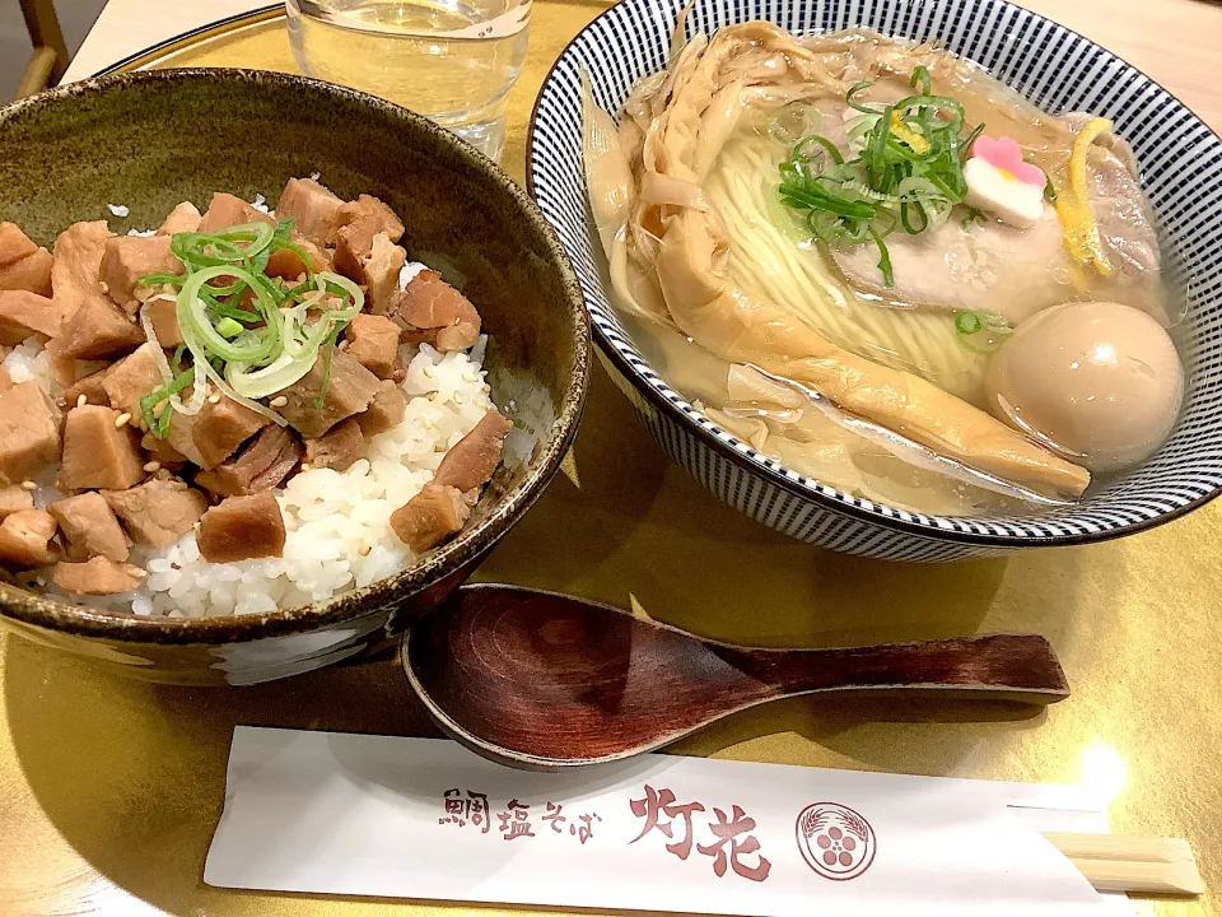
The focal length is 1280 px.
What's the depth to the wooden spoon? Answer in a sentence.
It's about 30.3 centimetres away.

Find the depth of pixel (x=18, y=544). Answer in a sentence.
I'd estimate 25.1 centimetres.

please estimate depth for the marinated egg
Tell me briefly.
33.2 centimetres or so.

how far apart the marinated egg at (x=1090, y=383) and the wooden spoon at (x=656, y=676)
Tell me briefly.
About 13.7 centimetres apart.

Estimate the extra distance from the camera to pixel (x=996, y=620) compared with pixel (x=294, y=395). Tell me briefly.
Approximately 5.8 centimetres.

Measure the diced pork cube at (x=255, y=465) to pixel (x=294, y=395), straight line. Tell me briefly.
1.8 centimetres or so.

